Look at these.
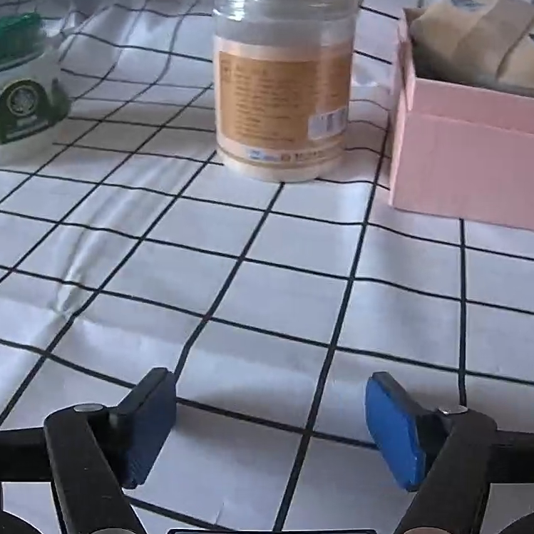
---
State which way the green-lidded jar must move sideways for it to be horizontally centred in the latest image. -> right
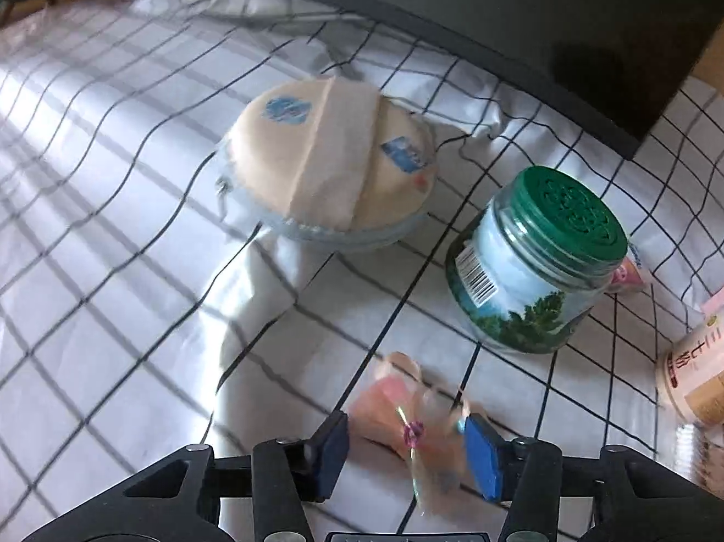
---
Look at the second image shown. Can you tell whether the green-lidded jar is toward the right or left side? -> right
